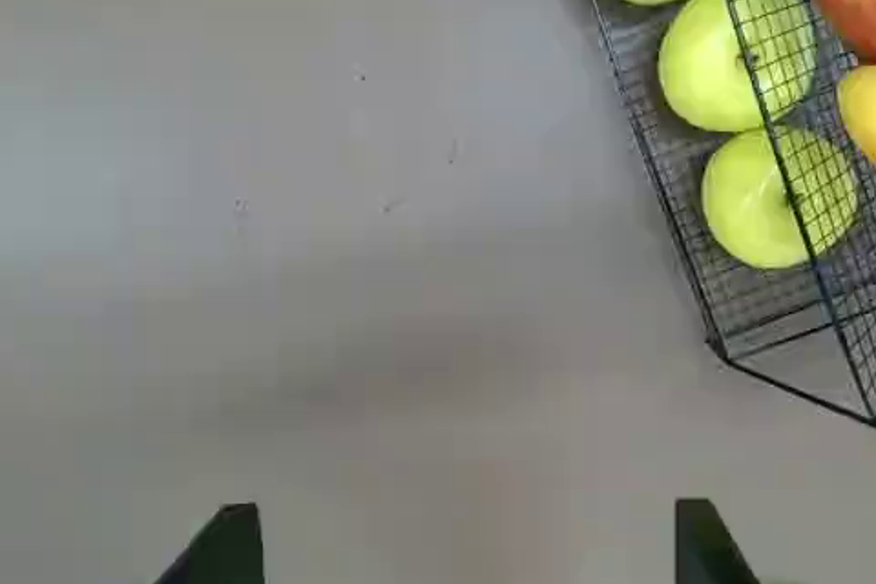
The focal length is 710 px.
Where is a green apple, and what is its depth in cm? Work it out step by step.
Position in the image: (707, 86)
Endpoints: (659, 54), (814, 54)
Span in the image = 814 - 659 = 155 px
Real span ≈ 10.7 cm
Depth = focal length · real span / span in the image = 710 · 10.7 / 155 = 49.0 cm
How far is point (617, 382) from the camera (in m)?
0.63
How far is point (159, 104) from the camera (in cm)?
59.9
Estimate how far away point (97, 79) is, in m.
0.60
